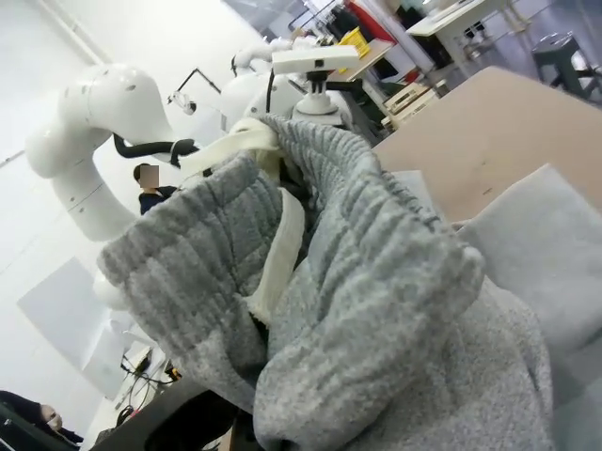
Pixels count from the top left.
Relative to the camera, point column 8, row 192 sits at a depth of 234.7 cm.
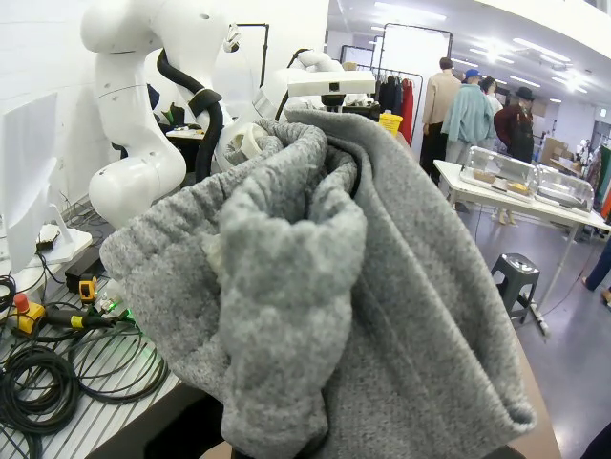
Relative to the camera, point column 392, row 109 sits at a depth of 380.1 cm.
